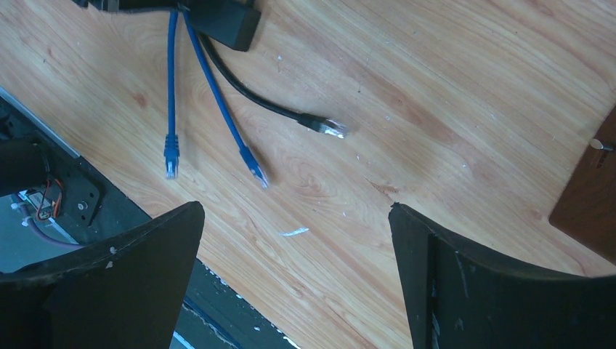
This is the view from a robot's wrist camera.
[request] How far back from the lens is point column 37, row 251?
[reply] 448 mm
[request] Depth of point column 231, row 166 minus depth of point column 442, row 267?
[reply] 219 mm
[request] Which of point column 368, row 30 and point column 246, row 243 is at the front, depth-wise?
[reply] point column 368, row 30
